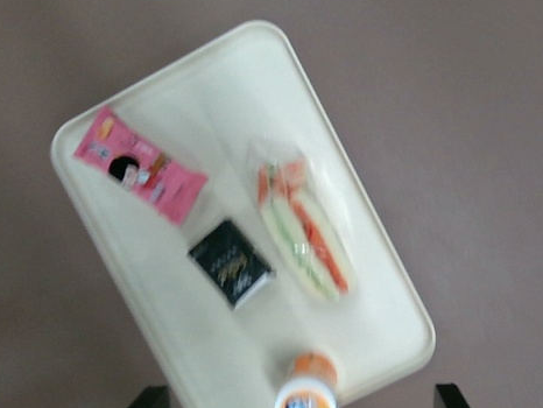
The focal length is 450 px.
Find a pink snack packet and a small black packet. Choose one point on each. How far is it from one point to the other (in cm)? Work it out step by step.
Pink snack packet: pixel (111, 146), depth ≈ 42.0 cm
Small black packet: pixel (227, 257), depth ≈ 43.4 cm
Gap in the image plane ≈ 15.0 cm
Depth gap = 43.4 − 42.0 = 1.4 cm
Total distance = √(gap in the image plane² + depth gap²) = √(15.0² + 1.4²) = 15.1 cm
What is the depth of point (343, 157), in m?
0.45
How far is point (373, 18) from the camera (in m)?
0.44
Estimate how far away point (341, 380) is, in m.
0.47
